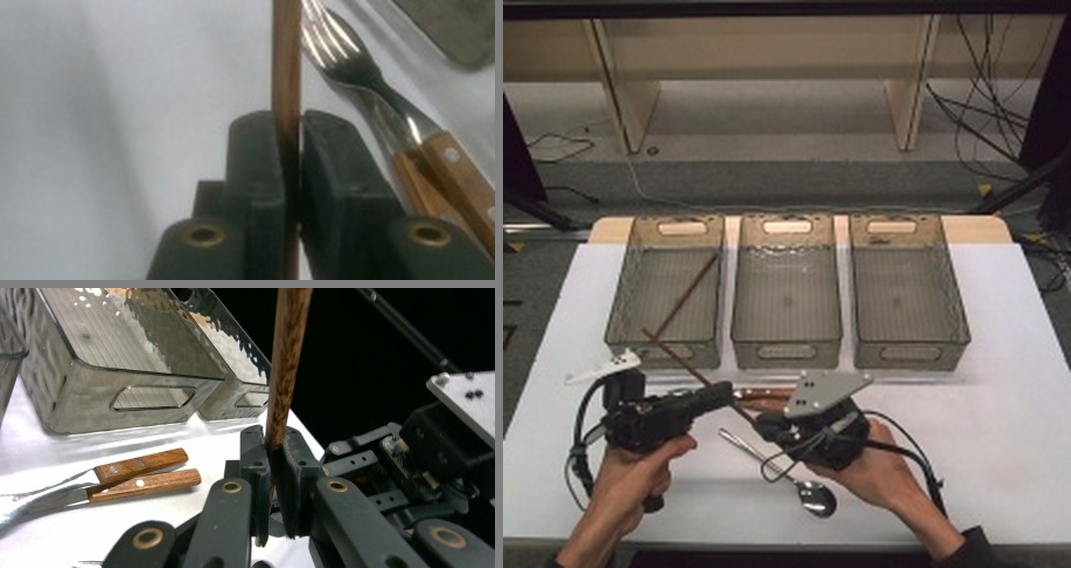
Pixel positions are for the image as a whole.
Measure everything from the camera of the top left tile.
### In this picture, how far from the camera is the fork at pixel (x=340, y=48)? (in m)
0.26 m

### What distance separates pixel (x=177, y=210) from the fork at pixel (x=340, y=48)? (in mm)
119 mm

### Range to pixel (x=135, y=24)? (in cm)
27 cm

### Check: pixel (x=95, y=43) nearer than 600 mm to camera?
yep

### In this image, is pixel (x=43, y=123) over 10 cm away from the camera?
yep

